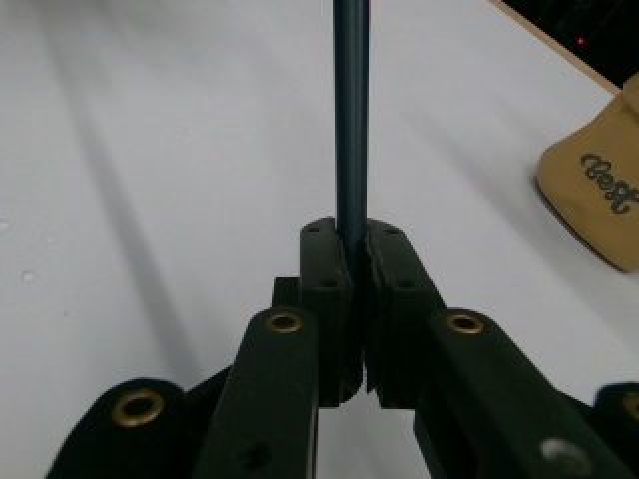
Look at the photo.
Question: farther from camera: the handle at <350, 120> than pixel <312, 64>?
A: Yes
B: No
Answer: B: No

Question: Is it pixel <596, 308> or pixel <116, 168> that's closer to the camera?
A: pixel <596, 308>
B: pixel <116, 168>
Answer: B: pixel <116, 168>

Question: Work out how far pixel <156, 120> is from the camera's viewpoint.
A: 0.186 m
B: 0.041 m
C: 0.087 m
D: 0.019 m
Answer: A: 0.186 m

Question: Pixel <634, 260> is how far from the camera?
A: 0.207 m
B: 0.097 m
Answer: A: 0.207 m

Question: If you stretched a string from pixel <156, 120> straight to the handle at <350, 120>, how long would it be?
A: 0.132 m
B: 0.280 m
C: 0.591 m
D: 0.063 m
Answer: A: 0.132 m

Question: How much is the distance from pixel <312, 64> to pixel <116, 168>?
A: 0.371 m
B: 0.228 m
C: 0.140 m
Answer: C: 0.140 m

